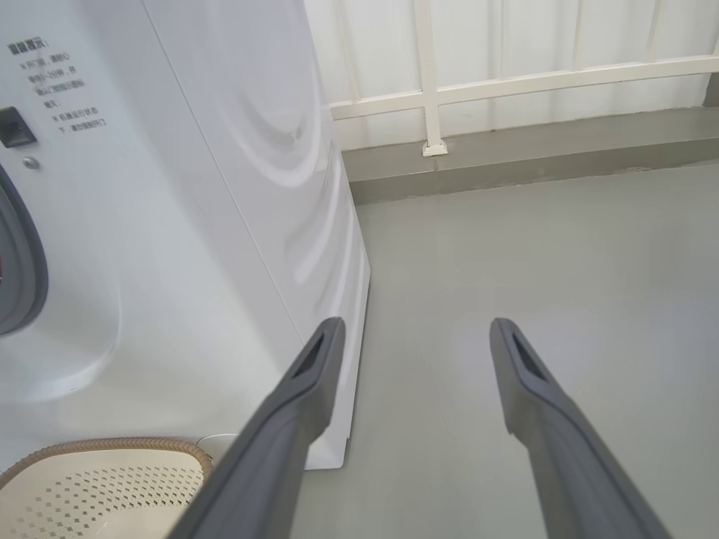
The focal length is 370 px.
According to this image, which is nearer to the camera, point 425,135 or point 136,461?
point 136,461

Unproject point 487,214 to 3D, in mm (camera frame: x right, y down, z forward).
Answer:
(330, -144, 940)

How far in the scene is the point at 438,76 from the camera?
108.8 cm

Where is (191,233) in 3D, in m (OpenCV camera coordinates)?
(-0.110, -0.023, 0.258)

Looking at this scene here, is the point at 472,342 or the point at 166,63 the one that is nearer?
the point at 166,63

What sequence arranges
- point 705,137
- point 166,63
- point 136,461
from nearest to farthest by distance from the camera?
point 166,63 < point 136,461 < point 705,137

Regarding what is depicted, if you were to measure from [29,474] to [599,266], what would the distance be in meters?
0.948

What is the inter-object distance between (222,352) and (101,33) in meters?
0.230

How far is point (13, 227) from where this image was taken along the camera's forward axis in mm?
293

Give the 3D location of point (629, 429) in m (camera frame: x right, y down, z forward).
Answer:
(0.360, 0.213, 0.433)

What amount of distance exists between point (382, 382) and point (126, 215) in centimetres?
44.5

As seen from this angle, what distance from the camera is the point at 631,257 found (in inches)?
27.30

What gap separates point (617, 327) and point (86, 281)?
2.319 feet

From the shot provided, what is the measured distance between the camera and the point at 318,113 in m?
0.574

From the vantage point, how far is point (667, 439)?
0.410m

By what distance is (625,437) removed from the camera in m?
0.427

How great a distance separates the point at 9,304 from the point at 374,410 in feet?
1.413

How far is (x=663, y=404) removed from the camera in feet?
1.463

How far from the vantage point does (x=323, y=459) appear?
455 millimetres

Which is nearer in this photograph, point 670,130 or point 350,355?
point 350,355

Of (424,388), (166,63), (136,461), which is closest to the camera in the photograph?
(166,63)

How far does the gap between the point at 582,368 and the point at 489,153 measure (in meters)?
0.728

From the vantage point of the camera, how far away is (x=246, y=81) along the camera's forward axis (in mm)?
347
